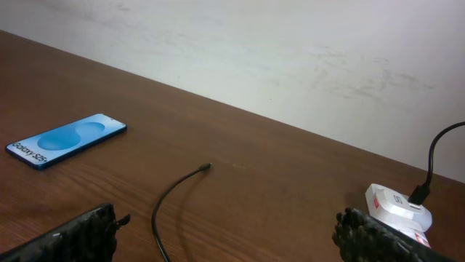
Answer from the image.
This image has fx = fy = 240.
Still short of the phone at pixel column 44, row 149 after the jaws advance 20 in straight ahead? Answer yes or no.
no
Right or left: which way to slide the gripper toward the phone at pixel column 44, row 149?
left
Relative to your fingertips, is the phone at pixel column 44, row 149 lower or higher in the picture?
higher
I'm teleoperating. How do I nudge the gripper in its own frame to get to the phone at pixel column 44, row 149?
10.8 in to the left, 3.8 in down and 8.9 in forward
